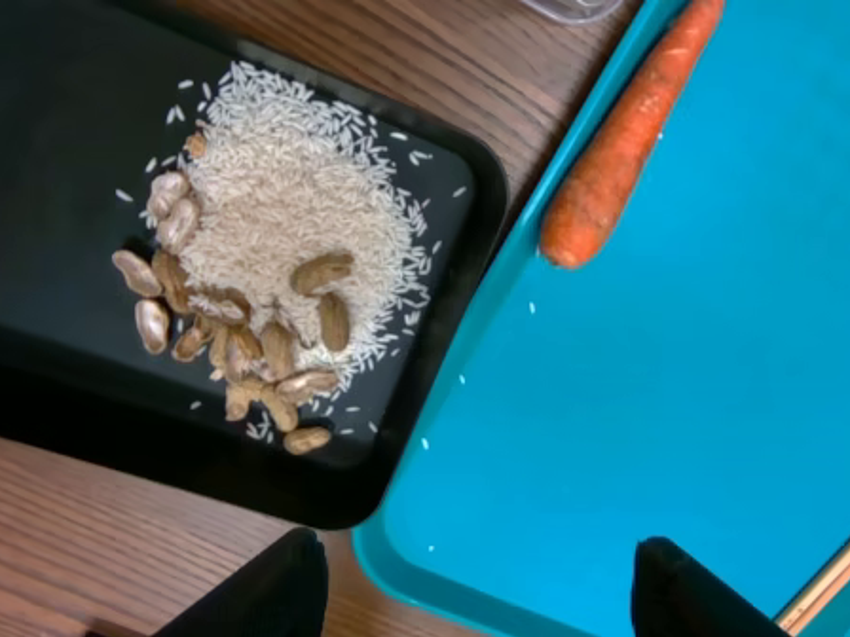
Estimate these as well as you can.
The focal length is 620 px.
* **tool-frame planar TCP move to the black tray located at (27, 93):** left: 18.2 centimetres; up: 5.4 centimetres
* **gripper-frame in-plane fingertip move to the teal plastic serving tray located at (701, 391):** right: 11.3 centimetres; down: 8.9 centimetres
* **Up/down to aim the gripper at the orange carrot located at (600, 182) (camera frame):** up
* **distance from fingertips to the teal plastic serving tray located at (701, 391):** 24.8 centimetres
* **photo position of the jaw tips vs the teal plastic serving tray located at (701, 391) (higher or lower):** lower
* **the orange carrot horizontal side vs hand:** right
